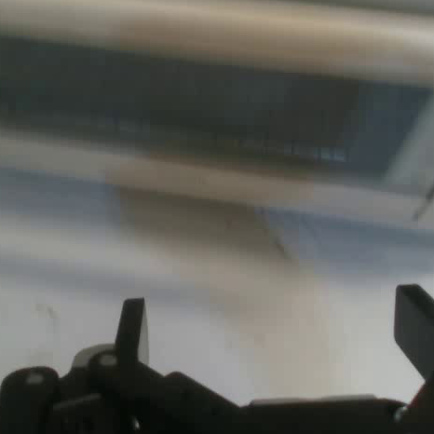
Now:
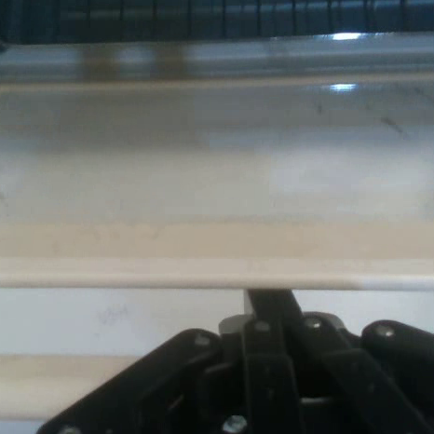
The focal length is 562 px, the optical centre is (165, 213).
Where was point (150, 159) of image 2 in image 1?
[91, 238]
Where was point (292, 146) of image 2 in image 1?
[198, 246]
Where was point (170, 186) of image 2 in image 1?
[101, 261]
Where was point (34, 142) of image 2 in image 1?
[8, 210]
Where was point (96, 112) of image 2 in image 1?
[59, 195]
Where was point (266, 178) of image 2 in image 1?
[174, 267]
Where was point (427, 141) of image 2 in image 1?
[299, 260]
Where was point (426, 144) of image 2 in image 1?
[297, 263]
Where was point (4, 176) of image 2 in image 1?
out of view
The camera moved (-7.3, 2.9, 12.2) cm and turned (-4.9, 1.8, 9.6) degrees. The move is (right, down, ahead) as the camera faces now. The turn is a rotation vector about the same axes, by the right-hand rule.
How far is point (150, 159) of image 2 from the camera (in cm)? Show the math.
In image 1: (91, 238)
Lens distortion: small
Corrected for the turn = (91, 238) rotated by (4.9, -1.8, -9.6) degrees = (74, 204)
Parallax in x = 74 - 150 = -76 px
Pixels from centre = 74 - 165 = -91 px
Depth = (focal length * move right - pixels from centre * move ahead) / parallax = (562 * (-7.3) - (-91) * 12.2) / (-76) = (-4102.6 - (-1110.2)) / (-76) = -2992.4 / (-76) = 39.4 cm
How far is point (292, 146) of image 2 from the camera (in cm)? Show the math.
In image 1: (198, 246)
Lens distortion: small
Corrected for the turn = (198, 246) rotated by (4.9, -1.8, -9.6) degrees = (181, 194)
Parallax in x = 181 - 292 = -111 px
Pixels from centre = 181 - 165 = 16 px
Depth = (focal length * move right - pixels from centre * move ahead) / parallax = (562 * (-7.3) - 16 * 12.2) / (-111) = (-4102.6 - 195.2) / (-111) = -4297.8 / (-111) = 38.7 cm
